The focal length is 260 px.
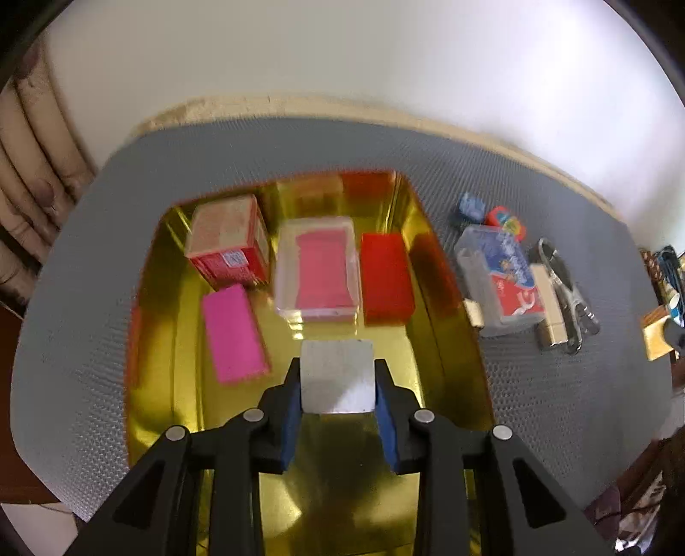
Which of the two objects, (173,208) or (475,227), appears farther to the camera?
(475,227)

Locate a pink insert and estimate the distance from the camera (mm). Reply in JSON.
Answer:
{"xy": [319, 270], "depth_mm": 176}

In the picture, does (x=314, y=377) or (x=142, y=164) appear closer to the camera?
(x=314, y=377)

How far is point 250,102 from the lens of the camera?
1.089 ft

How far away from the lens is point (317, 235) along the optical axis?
0.19 meters

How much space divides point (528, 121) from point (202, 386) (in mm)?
632

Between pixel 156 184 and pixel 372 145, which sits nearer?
pixel 156 184

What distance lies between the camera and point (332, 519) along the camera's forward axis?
0.12 m

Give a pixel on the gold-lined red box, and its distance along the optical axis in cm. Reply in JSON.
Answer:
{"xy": [445, 342], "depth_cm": 14.9}

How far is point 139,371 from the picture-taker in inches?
4.23

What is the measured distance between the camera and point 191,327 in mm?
164

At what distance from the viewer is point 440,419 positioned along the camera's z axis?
7.3 centimetres

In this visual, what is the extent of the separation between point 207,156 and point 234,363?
0.27 m

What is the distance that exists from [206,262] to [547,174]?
0.59 m

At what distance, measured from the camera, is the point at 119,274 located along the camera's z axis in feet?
0.61

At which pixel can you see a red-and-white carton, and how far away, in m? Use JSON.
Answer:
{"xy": [229, 242], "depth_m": 0.152}

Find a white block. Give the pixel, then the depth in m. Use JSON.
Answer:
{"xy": [336, 377], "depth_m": 0.108}

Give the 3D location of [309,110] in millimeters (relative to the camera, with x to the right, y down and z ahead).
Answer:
(-44, -286, 333)

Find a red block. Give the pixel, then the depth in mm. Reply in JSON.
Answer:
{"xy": [385, 278], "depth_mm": 174}

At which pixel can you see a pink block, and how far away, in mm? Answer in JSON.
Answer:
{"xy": [233, 334], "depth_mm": 150}

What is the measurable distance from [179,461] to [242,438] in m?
0.02

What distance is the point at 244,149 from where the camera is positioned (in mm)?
278

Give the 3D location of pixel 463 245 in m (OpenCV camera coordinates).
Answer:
(0.112, -0.044, 0.215)
